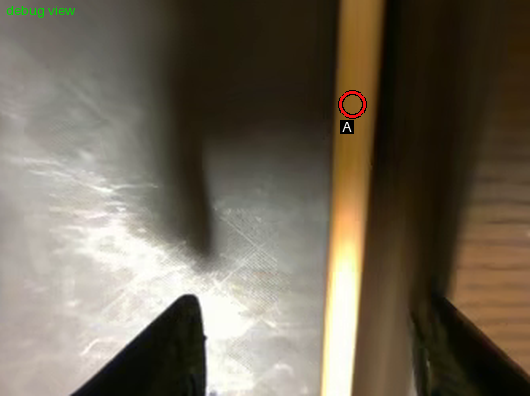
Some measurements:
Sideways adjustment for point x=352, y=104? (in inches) right by 0.4 in
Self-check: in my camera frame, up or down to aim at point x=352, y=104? up
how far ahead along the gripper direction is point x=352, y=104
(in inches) 0.5 in
